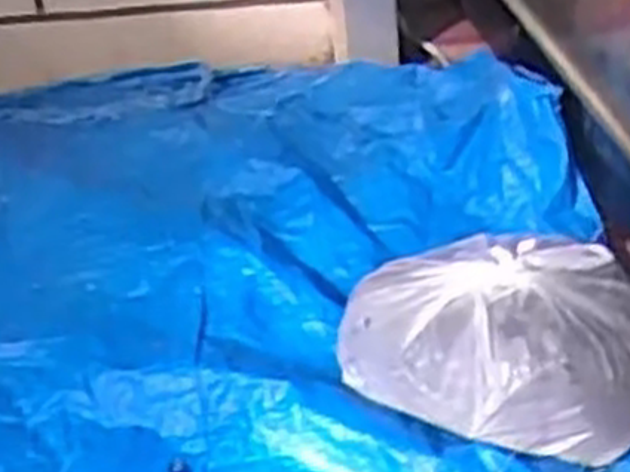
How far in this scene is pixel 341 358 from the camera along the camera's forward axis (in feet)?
3.523

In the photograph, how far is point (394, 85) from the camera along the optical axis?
1.345m

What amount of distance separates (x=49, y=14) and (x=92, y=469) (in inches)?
24.99

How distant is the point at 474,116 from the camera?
128.0 centimetres

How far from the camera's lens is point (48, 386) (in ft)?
3.599

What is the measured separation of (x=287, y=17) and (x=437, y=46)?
19.7 cm

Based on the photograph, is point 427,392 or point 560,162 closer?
point 427,392

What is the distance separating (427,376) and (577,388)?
0.402ft

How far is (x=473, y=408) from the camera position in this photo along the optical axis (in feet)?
3.182

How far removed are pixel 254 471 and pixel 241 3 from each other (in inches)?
25.94

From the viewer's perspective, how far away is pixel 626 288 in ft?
3.475

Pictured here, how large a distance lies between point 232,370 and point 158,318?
0.117 metres

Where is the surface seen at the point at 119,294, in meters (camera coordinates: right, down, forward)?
(-0.191, 0.057, 1.169)

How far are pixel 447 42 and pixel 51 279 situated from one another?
1.991 ft

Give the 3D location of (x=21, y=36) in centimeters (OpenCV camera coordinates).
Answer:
(-35.1, -23.9, 143.1)

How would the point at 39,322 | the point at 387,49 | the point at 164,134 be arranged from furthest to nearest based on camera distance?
the point at 387,49 → the point at 164,134 → the point at 39,322

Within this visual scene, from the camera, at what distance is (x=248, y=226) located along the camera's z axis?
122.7cm

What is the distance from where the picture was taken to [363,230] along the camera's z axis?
4.052 feet

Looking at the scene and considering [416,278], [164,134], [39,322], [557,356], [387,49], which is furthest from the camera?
[387,49]

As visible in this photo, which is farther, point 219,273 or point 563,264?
point 219,273

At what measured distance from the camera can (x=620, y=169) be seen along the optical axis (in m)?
1.207

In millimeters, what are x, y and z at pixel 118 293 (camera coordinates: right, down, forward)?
(-192, 56, 1170)
